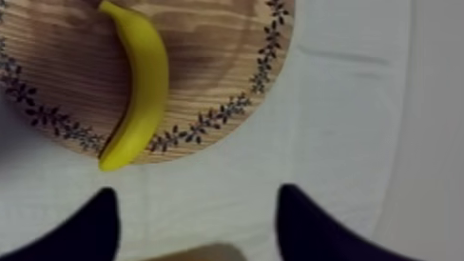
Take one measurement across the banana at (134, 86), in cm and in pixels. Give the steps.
True size ≈ 12.3 cm
Edge pixels: (134, 11), (134, 158)
Apparent size = 158 − 11 = 147 px
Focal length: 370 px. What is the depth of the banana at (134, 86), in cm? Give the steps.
Distance = focal length × true size / apparent size = 370 × 12.3 / 147 = 31.0 cm
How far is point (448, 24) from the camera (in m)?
0.40
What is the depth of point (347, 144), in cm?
44.5
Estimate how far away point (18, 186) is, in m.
0.31
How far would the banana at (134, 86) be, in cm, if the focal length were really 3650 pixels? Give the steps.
Distance = focal length × true size / apparent size = 3650 × 12.3 / 147 = 305.4 cm
